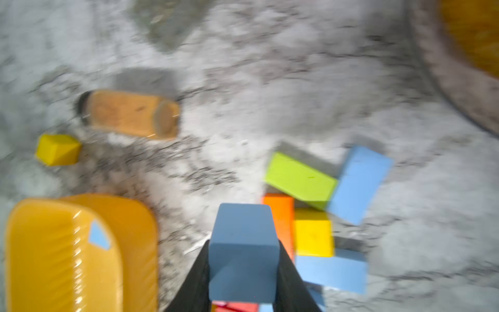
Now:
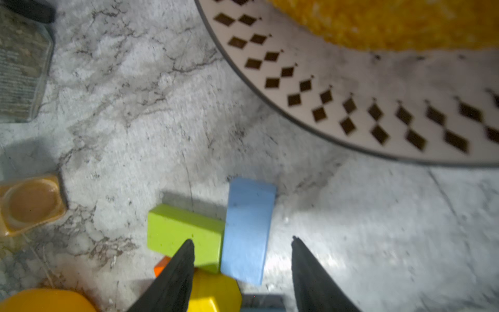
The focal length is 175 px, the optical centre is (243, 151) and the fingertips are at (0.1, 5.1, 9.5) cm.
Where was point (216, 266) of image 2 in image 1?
[324, 204]
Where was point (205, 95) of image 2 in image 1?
[346, 78]
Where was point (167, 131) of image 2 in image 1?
[301, 96]
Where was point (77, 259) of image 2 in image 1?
[169, 180]
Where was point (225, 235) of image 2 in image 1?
[340, 183]
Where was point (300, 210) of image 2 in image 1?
[396, 181]
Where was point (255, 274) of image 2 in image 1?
[357, 216]
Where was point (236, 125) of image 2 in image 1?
[364, 107]
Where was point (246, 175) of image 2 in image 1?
[360, 145]
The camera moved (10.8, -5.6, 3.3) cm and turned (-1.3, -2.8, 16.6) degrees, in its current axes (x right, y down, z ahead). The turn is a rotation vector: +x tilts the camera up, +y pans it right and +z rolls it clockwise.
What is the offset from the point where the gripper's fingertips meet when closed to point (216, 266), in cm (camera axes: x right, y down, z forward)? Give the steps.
Same point in image 1: (324, 204)
Lens distortion: small
Corrected for the turn = (324, 204) rotated by (1.3, 2.8, -16.6) degrees = (346, 174)
Disparity in x = 346 - 216 = 130 px
Pixels from centre = 346 - 243 = 103 px
Depth = (focal length × move right - pixels from centre × move ahead) / disparity = (175 × 10.8 - 103 × 3.3) / 130 = (1890 - 339.9) / 130 = 1550.1 / 130 = 11.9 cm
Right of the camera ≈ -1.8 cm
Down from the camera ≈ 7.3 cm
From the fingertips = (right, down, depth) - fingertips = (-1.8, 7.3, 11.9) - (0.1, 5.1, 9.5) = (-1.9, 2.2, 2.4) cm
Between the fingers? no
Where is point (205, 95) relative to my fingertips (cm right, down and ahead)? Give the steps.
Same point in image 1: (346, 78)
Lens distortion: small
Corrected for the turn = (346, 78) rotated by (1.3, 2.8, -16.6) degrees = (332, 42)
Disparity in x = 332 - 205 = 127 px
Pixels from centre = 332 - 243 = 89 px
Depth = (focal length × move right - pixels from centre × move ahead) / disparity = (175 × 10.8 - 89 × 3.3) / 127 = (1890 - 293.7) / 127 = 1596.3 / 127 = 12.6 cm
Right of the camera ≈ -2.7 cm
Down from the camera ≈ -3.7 cm
From the fingertips = (right, down, depth) - fingertips = (-2.7, -3.7, 12.6) - (0.1, 5.1, 9.5) = (-2.8, -8.8, 3.1) cm
Between the fingers? no
